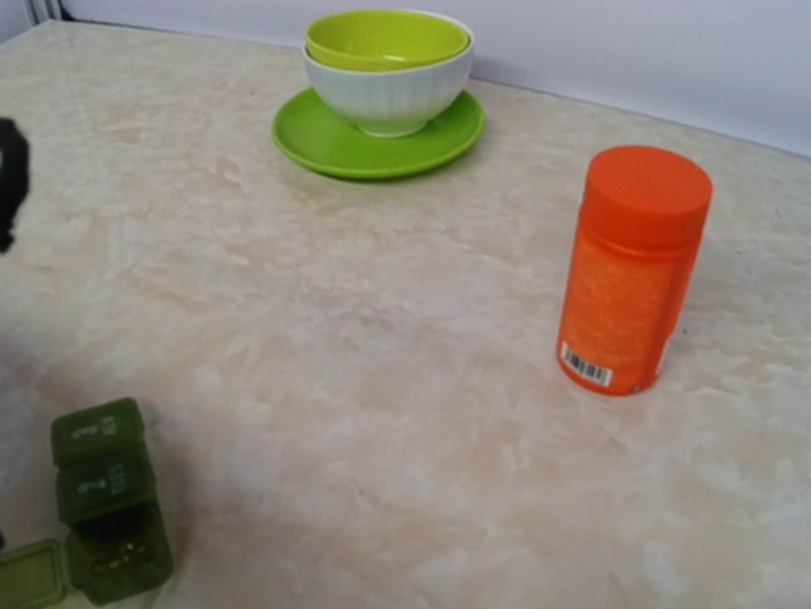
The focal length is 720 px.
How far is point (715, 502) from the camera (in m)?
0.291
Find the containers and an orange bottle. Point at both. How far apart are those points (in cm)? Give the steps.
Containers: pixel (105, 503), depth ≈ 27.4 cm
Orange bottle: pixel (630, 269), depth ≈ 28.0 cm
Gap in the image plane ≈ 23.0 cm
Depth gap = 28.0 − 27.4 = 0.6 cm
Straight-line distance = √(gap in the image plane² + depth gap²) = √(23.0² + 0.6²) = 23.0 cm
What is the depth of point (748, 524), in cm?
28.2
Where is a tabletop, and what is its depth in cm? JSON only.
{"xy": [372, 356], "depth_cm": 36.1}
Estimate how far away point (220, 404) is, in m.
0.342
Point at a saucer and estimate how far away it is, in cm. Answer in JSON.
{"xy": [316, 142], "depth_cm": 50.4}
